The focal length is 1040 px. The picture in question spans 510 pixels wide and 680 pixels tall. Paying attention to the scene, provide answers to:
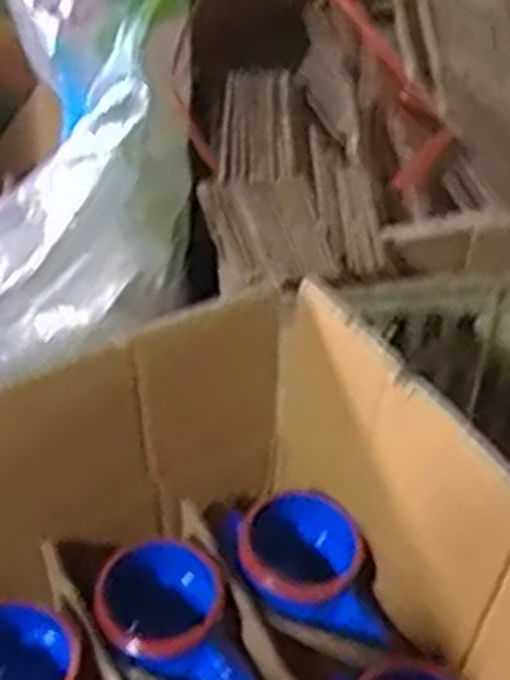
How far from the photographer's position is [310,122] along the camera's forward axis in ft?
2.439

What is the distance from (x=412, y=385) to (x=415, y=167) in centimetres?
23.1

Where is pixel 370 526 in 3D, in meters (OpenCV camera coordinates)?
(0.077, 0.124, 0.690)

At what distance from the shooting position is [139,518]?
70.5cm

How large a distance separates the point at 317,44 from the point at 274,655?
0.435 metres

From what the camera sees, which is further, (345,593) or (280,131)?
(280,131)

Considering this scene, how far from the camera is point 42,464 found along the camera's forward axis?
628 millimetres

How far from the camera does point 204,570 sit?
27.63 inches

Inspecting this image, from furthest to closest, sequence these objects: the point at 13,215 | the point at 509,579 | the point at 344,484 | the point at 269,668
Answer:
the point at 13,215
the point at 344,484
the point at 269,668
the point at 509,579

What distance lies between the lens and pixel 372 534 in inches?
27.11

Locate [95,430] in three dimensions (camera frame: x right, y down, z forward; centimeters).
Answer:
(-9.7, 5.5, 63.3)

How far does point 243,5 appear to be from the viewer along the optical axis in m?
0.840

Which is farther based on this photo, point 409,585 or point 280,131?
point 280,131

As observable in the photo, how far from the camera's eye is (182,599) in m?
0.699

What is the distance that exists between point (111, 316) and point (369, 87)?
26.7cm

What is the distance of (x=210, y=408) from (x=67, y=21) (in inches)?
10.90

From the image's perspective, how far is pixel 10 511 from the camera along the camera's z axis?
2.102ft

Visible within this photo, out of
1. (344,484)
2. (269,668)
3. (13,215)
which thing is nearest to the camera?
(269,668)

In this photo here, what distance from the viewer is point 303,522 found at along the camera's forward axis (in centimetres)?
69.7

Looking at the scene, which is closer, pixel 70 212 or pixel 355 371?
pixel 355 371

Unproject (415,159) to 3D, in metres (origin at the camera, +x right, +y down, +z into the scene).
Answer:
(0.112, -0.126, 0.746)

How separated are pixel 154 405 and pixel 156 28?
280 millimetres

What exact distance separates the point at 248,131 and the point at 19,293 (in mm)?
211
